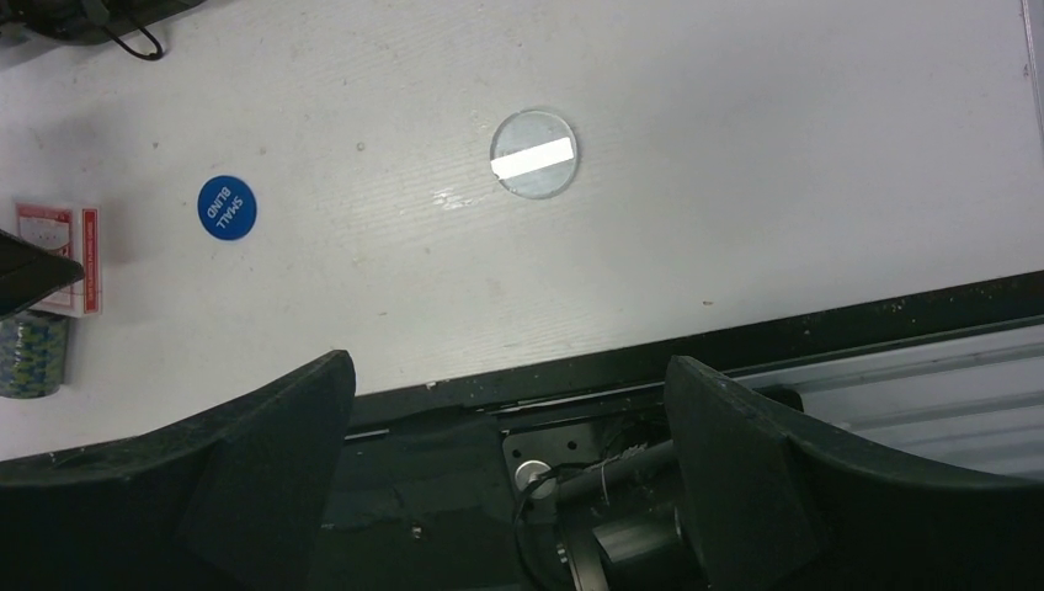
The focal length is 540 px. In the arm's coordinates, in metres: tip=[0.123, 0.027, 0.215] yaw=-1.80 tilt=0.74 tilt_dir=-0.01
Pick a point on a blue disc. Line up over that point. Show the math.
Blue disc: pixel (227, 203)
Going straight down, the gripper lands at: (576, 273)
Error right in the image ≈ -0.262 m
Error up in the image ≈ 0.047 m
Image right, in the arm's axes = (cos(yaw), sin(yaw)) = (cos(-1.80), sin(-1.80)) = (-0.227, -0.974)
Image up, in the arm's axes = (-sin(yaw), cos(yaw)) = (0.974, -0.227)
Move = error right × image right + error up × image up = -0.262 × (-0.227, -0.974) + 0.047 × (0.974, -0.227) = (0.105, 0.245) m
New position = tip + move = (0.123, 0.027) + (0.105, 0.245) = (0.228, 0.272) m
Length of the move = √(0.105² + 0.245²) = 0.267 m
Lined up to begin with (within 0.02 m)? 0.267 ≥ 0.02, so no
